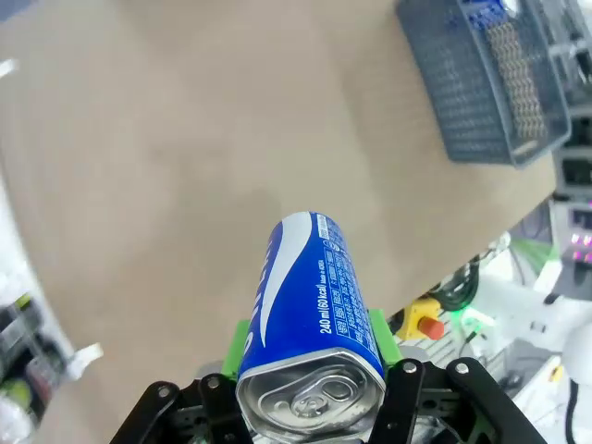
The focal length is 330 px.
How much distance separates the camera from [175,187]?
1.140ft

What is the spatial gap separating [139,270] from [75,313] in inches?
3.84

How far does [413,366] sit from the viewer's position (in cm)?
10.2

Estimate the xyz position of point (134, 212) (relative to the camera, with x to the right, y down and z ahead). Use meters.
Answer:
(-0.184, -0.029, 0.334)

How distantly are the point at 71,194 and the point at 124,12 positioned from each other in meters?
0.226

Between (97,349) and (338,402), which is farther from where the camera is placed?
(97,349)

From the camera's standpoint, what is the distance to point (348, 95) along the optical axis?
1.340ft

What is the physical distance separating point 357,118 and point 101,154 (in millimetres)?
317

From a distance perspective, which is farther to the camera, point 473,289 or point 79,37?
point 473,289

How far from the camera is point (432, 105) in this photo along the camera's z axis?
18.03 inches

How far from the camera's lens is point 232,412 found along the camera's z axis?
0.091m

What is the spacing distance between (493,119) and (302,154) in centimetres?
25.1

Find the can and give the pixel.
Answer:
[310, 306]

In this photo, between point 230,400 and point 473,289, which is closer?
point 230,400

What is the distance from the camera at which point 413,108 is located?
447 millimetres

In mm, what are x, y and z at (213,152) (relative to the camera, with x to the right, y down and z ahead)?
(-101, -97, 358)

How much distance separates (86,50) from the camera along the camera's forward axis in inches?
11.24

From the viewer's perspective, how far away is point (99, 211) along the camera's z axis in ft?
1.047
